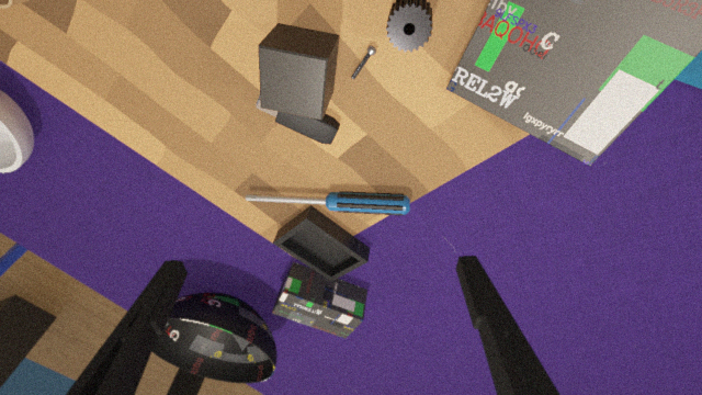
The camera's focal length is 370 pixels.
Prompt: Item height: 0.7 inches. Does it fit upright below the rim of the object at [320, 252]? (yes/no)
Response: no

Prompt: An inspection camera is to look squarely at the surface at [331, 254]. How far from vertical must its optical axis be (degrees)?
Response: 0 deg

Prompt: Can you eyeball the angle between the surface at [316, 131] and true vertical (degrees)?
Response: 90 deg

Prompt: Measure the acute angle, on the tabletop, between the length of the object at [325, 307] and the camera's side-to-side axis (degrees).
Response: 23 deg

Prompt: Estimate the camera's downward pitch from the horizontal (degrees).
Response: 46 deg

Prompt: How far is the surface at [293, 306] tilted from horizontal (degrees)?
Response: 0 deg

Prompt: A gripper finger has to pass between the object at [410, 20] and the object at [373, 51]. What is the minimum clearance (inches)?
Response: 0.6 inches

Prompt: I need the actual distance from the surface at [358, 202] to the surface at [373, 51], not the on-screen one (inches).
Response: 4.5 inches

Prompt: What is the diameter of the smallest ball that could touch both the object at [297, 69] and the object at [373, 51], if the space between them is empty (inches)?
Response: 0.4 inches

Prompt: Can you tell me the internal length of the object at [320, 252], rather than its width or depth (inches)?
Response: 2.4 inches

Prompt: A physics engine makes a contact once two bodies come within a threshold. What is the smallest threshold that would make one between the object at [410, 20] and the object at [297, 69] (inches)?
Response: 1.2 inches

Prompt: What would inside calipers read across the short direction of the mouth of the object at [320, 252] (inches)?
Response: 1.6 inches

